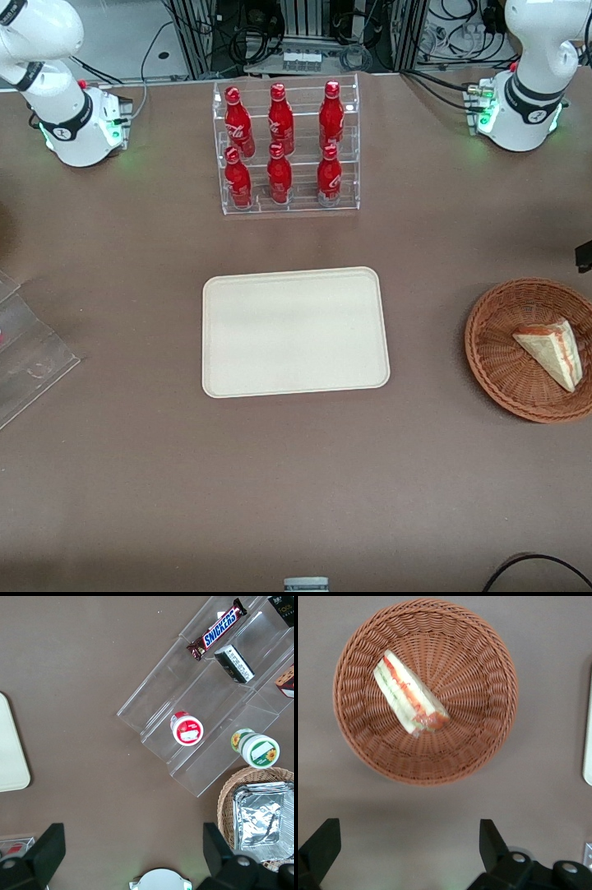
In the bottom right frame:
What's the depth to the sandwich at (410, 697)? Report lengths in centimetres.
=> ~32.1 cm
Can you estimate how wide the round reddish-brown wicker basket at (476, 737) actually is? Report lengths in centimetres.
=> ~28.6 cm
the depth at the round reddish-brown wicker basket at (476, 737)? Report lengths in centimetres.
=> ~42.9 cm
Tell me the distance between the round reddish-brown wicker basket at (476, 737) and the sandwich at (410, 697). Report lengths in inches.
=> ~6.4 in
